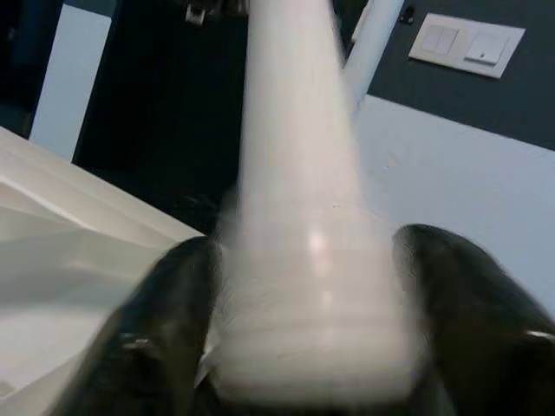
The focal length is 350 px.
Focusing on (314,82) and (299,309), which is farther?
(314,82)

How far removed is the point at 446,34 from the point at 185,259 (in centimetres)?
64.6

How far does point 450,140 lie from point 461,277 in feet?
1.842

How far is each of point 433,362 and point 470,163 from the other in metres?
0.554

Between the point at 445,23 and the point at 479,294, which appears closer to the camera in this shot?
the point at 479,294

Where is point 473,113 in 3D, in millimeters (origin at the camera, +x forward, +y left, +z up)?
(546, -306, 144)

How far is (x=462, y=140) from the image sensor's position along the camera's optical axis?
554 mm

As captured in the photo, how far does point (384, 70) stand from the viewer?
0.619 m

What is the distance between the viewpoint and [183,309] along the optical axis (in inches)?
2.69

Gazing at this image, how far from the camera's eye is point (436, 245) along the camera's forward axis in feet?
0.263

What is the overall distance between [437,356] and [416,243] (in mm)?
25

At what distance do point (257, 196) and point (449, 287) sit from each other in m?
0.051

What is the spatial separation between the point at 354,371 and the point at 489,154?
1.883ft

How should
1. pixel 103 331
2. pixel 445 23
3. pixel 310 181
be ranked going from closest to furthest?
pixel 103 331 < pixel 310 181 < pixel 445 23

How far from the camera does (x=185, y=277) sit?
76 millimetres

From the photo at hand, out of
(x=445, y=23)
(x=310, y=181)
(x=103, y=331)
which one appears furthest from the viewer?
(x=445, y=23)

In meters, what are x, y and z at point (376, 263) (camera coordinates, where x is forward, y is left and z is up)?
(0.081, -0.023, -0.014)

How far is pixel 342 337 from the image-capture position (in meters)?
0.068

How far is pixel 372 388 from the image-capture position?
0.066 meters

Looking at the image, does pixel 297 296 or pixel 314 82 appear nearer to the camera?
pixel 297 296

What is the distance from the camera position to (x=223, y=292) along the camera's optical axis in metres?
0.084

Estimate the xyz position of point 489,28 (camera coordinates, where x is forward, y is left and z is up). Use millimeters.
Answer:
(544, -329, 278)

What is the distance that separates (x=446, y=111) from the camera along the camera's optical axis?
565 millimetres
